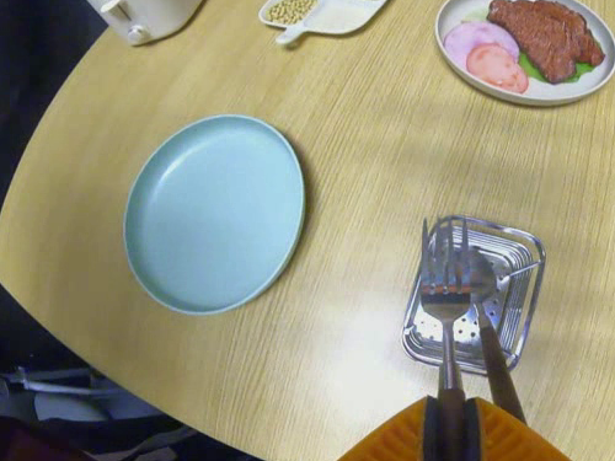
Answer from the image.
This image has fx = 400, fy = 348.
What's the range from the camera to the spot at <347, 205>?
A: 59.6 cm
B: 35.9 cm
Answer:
B
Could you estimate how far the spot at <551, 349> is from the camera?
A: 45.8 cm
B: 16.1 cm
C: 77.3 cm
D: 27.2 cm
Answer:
D
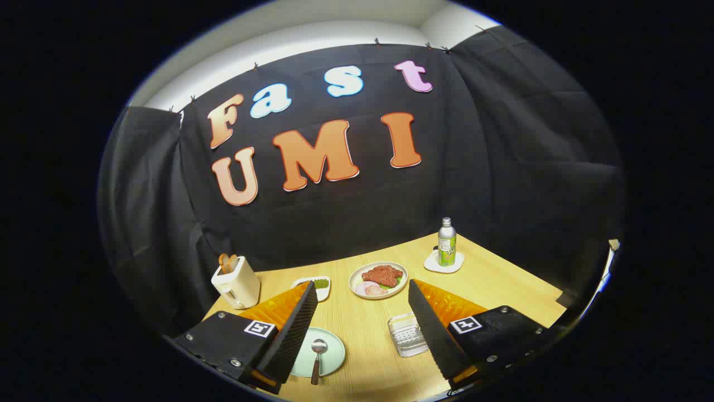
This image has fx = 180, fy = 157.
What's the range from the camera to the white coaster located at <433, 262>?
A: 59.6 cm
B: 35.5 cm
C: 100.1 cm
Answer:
A
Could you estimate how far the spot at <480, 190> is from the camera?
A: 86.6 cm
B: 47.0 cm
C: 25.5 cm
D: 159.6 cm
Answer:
A
